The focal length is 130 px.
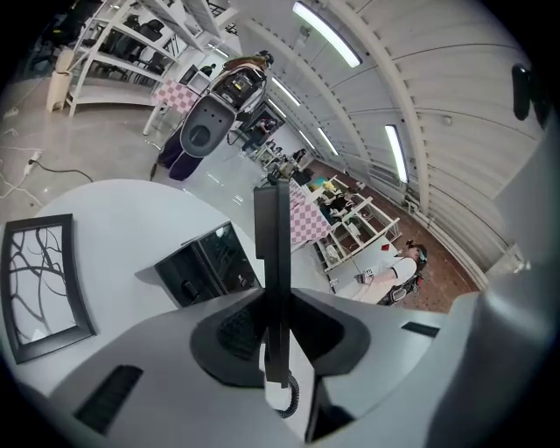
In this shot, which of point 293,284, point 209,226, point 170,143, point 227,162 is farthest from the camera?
point 227,162

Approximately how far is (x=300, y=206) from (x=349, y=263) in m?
1.946

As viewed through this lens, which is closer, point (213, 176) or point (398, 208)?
point (213, 176)

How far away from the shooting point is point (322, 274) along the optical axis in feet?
8.567

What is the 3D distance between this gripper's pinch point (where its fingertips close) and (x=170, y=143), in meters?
1.550

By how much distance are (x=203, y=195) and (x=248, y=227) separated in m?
0.678

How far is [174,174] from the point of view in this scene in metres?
1.101

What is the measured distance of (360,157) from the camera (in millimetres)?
3258

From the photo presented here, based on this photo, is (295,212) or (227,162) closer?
(295,212)

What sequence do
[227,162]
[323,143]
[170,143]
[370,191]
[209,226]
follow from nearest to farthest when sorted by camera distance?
[209,226]
[170,143]
[227,162]
[370,191]
[323,143]

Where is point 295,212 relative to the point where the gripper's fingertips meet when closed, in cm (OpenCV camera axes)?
(21.6, -20.6, 136.1)

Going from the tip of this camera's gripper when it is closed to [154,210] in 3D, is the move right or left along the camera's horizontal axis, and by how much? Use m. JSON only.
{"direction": "left", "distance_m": 0.240}

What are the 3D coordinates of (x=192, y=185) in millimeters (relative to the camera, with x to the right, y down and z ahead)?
(-937, -449, 1315)

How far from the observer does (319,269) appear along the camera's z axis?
2.651 meters

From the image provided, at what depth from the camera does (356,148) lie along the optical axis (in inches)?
123.50

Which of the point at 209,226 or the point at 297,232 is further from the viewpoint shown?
the point at 297,232

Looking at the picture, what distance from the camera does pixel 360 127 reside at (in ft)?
8.075

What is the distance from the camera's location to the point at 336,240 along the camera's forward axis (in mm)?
3168

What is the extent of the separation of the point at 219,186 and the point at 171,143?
86.3cm

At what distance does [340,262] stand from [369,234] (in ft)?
3.919

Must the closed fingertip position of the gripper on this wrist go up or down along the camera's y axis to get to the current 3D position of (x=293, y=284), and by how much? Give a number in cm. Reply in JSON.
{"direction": "down", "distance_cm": 71.1}

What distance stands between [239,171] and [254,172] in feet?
2.984

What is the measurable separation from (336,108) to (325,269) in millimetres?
3888

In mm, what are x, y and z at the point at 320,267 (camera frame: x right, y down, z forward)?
(1020, 940, 2815)

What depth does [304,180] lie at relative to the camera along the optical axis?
8.298 ft

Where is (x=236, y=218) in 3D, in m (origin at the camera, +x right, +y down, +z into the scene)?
(-0.483, -0.092, 1.614)

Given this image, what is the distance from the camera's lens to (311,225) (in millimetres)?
1607
